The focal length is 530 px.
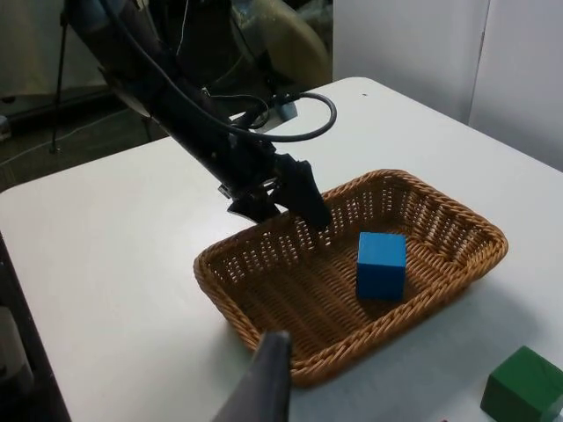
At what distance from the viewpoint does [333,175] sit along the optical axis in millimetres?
795

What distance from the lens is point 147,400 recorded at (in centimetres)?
50.8

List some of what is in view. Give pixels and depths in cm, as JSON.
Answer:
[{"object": "cube", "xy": [381, 263], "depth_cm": 54.9}]

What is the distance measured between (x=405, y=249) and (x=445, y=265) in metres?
0.09

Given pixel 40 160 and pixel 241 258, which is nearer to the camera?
pixel 241 258

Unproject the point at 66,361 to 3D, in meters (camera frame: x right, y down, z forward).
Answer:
(-0.217, 0.137, 0.548)

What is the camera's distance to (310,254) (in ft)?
2.11

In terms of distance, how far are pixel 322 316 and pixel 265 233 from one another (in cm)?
11.2

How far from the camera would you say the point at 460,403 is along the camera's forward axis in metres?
0.49

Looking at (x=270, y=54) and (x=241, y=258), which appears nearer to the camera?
(x=241, y=258)

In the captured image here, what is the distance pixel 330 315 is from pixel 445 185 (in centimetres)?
30.5

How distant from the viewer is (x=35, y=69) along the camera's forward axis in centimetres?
237.4

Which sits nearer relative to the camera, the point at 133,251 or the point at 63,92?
the point at 133,251

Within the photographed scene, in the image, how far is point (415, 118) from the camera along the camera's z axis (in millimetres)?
923

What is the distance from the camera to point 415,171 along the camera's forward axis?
793 mm

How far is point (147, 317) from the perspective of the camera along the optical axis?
58.9cm

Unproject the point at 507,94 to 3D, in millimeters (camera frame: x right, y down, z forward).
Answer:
(360, -210, 861)

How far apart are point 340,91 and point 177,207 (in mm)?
435
